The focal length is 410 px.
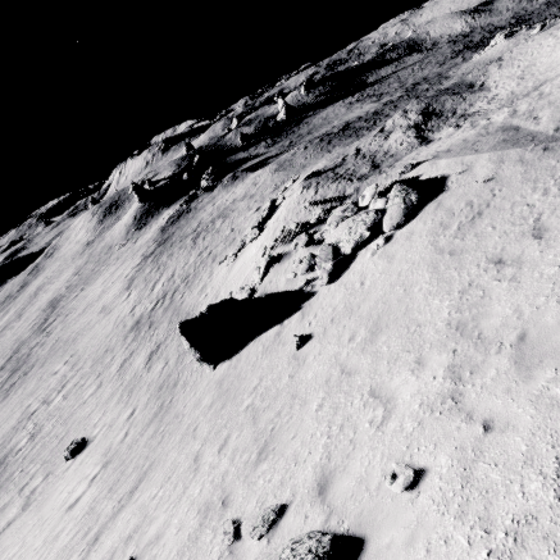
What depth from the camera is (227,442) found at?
36.4ft

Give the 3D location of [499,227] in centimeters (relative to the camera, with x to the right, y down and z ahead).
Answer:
(549, -127, 1051)

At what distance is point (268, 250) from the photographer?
21.2m

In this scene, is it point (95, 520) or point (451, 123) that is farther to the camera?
point (451, 123)

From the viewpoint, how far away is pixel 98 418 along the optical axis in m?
22.2

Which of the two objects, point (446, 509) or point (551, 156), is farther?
point (551, 156)

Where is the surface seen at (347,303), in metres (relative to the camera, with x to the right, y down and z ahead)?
(2.10, 0.77, 12.76)

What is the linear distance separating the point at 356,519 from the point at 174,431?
32.5 feet

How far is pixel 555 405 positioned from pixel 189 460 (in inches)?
382

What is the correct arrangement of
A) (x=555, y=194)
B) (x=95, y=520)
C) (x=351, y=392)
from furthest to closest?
(x=95, y=520) > (x=555, y=194) > (x=351, y=392)

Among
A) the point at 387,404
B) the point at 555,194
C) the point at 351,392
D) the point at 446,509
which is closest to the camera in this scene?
the point at 446,509

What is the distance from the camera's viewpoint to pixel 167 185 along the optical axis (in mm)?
77693

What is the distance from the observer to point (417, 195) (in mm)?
13745

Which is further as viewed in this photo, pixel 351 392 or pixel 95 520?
pixel 95 520

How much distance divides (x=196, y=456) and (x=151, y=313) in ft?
68.8

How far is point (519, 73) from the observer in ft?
72.1

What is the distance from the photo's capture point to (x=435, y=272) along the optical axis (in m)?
10.7

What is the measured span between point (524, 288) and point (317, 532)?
19.8ft

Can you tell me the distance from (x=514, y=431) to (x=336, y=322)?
686cm

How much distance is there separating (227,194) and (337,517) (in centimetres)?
5019

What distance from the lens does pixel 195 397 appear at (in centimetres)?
1566

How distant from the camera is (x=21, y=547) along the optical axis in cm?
1543

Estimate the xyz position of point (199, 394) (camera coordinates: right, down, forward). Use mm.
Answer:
(-3178, 4522, 15706)
